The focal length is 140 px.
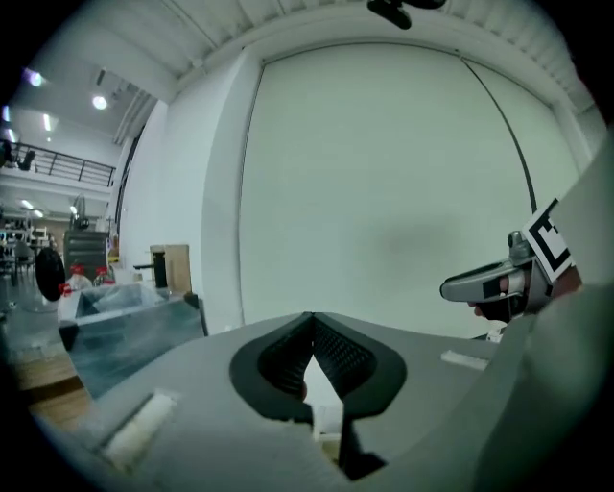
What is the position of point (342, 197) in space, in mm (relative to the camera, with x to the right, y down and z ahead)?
(138, -186, 572)

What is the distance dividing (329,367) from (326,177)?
0.63 metres

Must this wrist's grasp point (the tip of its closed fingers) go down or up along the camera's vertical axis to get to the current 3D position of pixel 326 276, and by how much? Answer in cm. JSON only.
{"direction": "down", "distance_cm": 8.6}

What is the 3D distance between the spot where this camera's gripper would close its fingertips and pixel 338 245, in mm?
482

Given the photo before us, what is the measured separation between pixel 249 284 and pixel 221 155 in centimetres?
66.3

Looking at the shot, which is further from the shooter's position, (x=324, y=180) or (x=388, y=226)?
(x=324, y=180)

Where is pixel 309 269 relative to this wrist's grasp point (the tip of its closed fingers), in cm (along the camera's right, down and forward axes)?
(-0.7, 6.1, 49.8)

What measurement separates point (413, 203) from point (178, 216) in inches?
42.15

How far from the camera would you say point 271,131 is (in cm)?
66.9

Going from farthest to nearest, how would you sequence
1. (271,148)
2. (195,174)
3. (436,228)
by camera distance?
1. (271,148)
2. (195,174)
3. (436,228)

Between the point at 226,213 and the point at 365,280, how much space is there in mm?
696

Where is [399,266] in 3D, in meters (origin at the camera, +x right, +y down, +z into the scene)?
(0.355, 0.095, 0.513)

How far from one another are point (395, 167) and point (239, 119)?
0.89 meters

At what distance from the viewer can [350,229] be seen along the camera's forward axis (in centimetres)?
56.4

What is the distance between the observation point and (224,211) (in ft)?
2.06

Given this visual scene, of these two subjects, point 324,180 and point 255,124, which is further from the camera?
point 255,124

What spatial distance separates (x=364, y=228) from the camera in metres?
0.55

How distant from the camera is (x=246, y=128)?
27.97 inches

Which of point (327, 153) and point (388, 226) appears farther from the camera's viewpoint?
point (327, 153)

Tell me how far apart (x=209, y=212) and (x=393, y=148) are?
84.8 centimetres

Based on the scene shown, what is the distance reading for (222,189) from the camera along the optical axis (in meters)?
0.61

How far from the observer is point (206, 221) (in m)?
0.54

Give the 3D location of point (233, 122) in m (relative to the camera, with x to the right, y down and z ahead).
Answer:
(-0.422, -0.670, 0.615)

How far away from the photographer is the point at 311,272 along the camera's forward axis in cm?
60.6

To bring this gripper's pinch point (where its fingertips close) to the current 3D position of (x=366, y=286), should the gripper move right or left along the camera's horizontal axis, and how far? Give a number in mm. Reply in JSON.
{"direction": "right", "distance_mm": 224}

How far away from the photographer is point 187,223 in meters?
0.55

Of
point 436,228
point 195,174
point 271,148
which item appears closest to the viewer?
point 436,228
